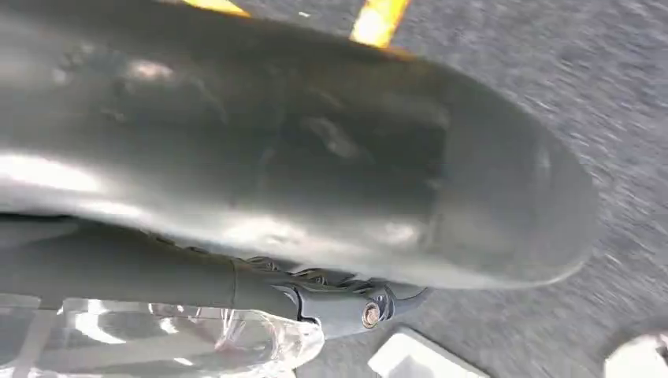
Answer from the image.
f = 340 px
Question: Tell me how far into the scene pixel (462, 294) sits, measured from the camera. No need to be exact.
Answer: 69 cm

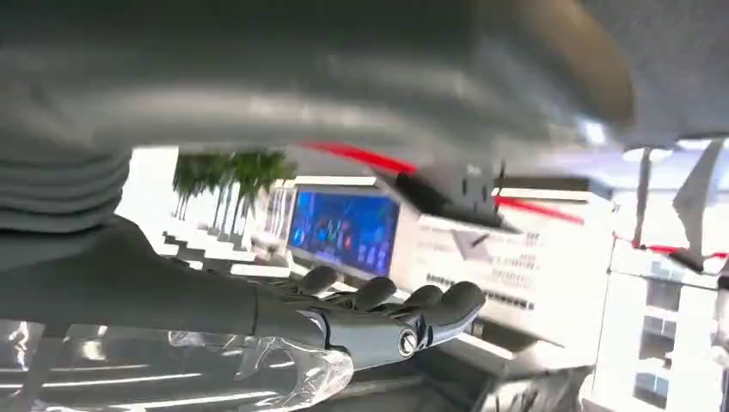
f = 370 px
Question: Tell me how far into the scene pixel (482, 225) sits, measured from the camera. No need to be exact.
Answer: 111 cm

